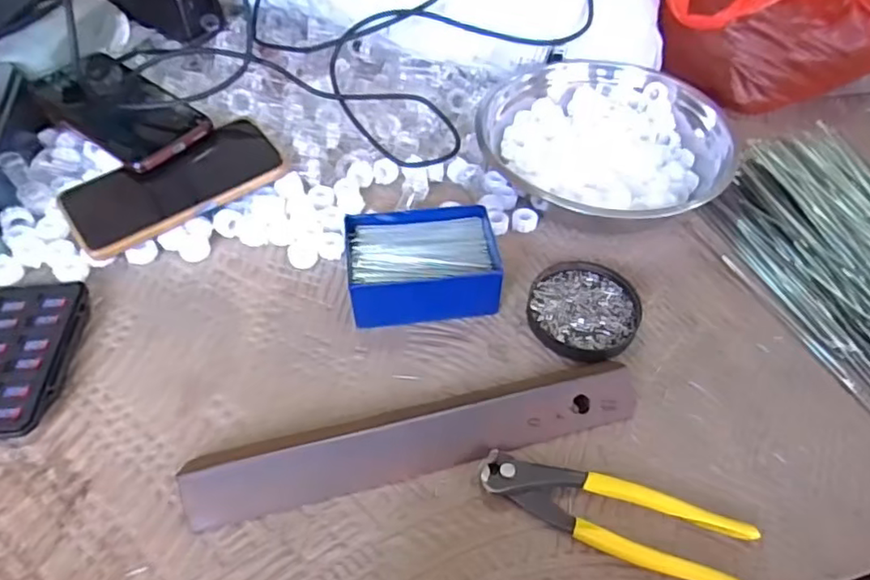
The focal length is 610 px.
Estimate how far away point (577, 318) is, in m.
0.470
